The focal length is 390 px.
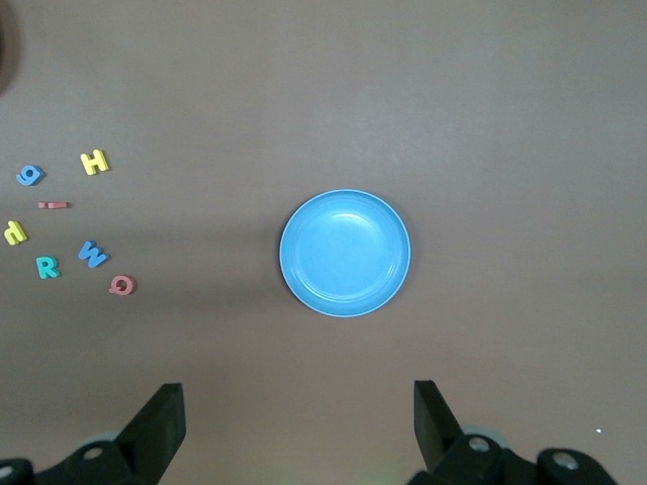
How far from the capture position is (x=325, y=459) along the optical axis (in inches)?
26.57

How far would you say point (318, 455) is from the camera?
67.4 cm

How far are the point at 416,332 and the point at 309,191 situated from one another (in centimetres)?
28.7

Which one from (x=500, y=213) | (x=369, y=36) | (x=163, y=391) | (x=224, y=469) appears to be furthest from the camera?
(x=224, y=469)

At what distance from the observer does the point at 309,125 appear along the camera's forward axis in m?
0.582

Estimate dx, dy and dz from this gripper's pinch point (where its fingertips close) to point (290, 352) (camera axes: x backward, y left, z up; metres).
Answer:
(-0.478, 0.046, -0.117)

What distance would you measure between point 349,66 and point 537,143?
30.8 cm

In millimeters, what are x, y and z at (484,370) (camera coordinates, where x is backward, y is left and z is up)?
(-653, -267, -212)

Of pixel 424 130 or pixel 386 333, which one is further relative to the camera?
pixel 386 333

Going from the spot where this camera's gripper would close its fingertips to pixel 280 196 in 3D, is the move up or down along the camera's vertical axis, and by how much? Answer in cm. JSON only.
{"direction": "up", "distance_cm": 13.3}

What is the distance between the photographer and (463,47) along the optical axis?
0.566 meters

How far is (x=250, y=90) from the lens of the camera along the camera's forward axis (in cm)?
57.2

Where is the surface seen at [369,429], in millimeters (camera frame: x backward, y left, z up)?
(-667, -75, -319)

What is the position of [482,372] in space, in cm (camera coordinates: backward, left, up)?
(-65.3, -26.4, -21.5)

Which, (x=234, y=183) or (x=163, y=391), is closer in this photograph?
(x=163, y=391)

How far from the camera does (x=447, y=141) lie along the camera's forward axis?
589mm

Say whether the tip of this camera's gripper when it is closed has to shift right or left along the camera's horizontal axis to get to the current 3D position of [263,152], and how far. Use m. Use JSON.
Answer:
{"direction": "left", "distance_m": 0.082}

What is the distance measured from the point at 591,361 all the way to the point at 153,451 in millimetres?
744

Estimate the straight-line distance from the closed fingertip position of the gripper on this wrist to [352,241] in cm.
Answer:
45.2

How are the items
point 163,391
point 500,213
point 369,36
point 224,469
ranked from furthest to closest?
1. point 224,469
2. point 500,213
3. point 369,36
4. point 163,391

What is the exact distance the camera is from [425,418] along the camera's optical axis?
0.133 meters

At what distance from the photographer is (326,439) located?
66.8 centimetres

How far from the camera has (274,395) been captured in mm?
654

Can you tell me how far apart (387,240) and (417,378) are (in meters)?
0.241

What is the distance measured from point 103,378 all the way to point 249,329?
0.258m

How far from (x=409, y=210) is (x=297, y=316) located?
245 mm
